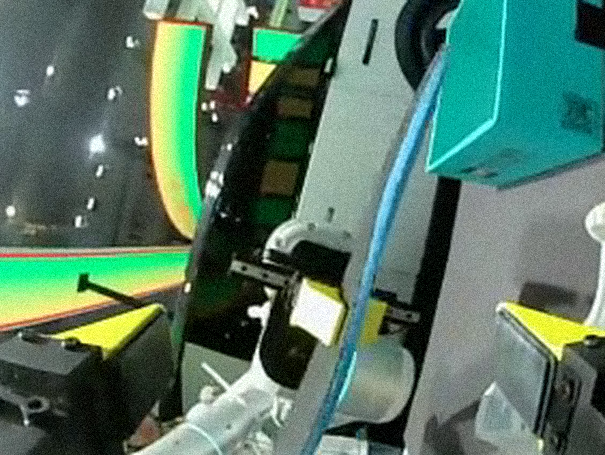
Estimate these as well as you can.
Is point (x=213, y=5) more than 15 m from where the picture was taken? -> Nope.
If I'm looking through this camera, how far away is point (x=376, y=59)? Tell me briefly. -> Close to 2.74 m.
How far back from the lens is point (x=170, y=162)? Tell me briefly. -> Close to 6.71 m.
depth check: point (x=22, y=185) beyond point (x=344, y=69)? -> Yep.
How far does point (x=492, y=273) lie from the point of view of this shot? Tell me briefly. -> Roughly 0.73 m from the viewpoint.
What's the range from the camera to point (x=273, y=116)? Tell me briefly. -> 2.87 m.
